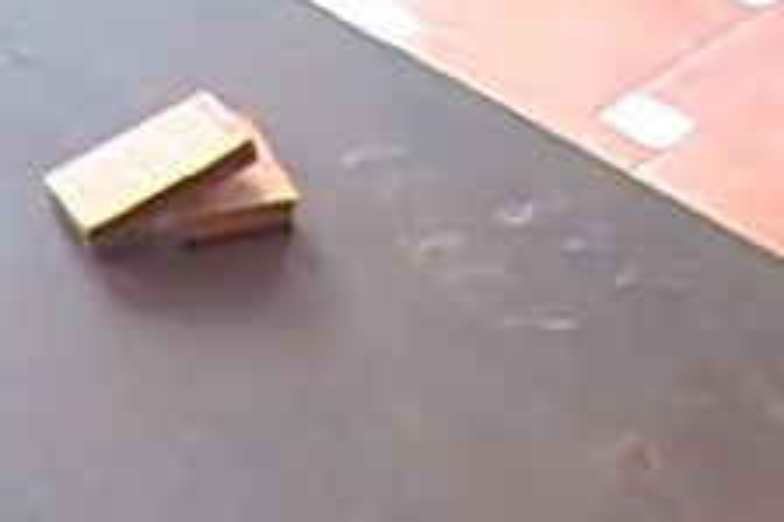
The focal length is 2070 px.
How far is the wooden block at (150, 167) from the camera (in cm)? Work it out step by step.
Opposite edges: (59, 215), (241, 119)
True size ≈ 5.8 cm
Size in pixels = √((241 - 59)² + (215 - 119)²) = 206 px
Distance = focal length · true size / size in pixels = 2070 · 5.8 / 206 = 58.3 cm
